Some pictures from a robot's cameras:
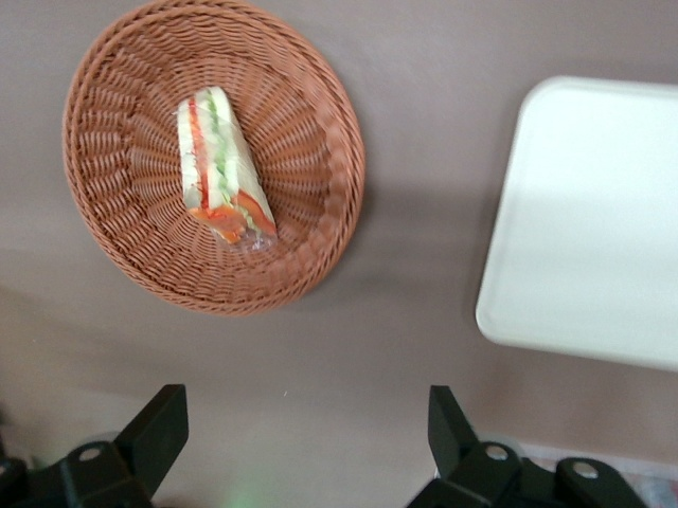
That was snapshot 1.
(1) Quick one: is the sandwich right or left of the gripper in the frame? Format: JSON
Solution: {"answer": "left"}
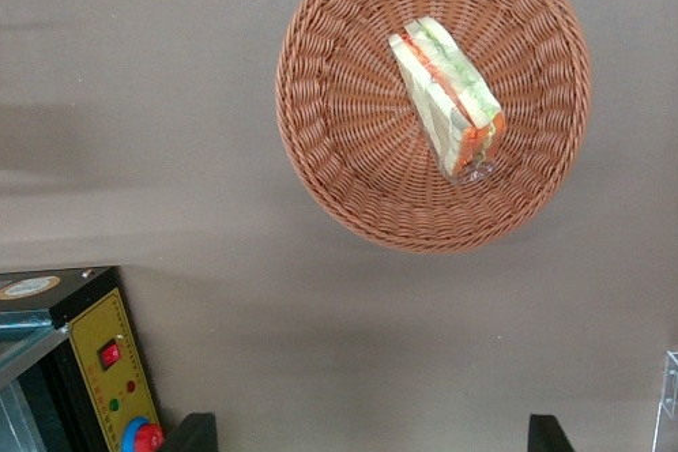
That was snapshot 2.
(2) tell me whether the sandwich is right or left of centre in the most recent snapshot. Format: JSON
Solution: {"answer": "right"}
